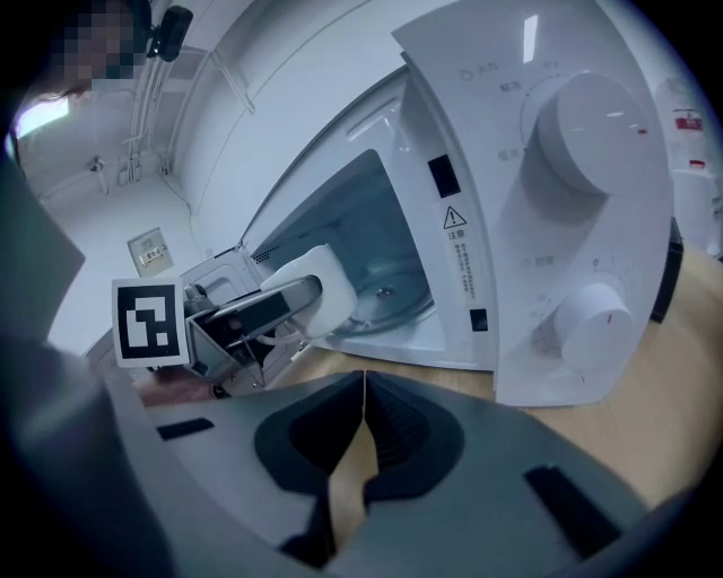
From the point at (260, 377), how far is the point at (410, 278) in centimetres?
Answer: I get 30.9 cm.
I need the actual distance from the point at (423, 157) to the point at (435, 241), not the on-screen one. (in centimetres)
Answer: About 5.1 cm, straight-line.
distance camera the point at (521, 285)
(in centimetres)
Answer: About 6.1 cm.
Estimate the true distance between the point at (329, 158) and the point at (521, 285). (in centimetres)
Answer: Straight line: 14.3 cm.
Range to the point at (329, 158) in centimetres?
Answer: Roughly 10.7 cm from the viewpoint.
